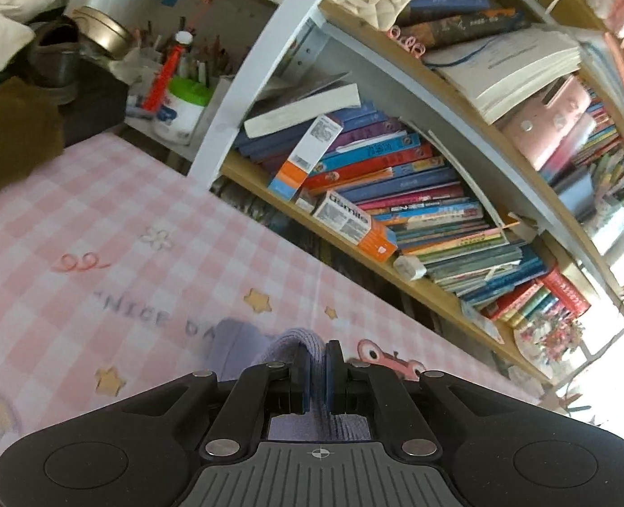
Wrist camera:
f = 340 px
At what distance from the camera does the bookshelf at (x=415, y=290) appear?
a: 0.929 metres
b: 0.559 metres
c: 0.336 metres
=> b
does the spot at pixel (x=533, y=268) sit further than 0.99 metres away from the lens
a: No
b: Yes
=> a
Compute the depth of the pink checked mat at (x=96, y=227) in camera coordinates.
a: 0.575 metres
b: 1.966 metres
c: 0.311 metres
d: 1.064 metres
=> c
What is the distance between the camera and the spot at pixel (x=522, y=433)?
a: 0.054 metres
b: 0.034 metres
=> a
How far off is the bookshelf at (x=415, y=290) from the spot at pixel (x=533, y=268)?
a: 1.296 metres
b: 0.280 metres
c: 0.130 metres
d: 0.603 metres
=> b
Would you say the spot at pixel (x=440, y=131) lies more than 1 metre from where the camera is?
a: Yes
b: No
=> b
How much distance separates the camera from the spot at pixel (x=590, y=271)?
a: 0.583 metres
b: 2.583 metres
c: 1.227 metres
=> a
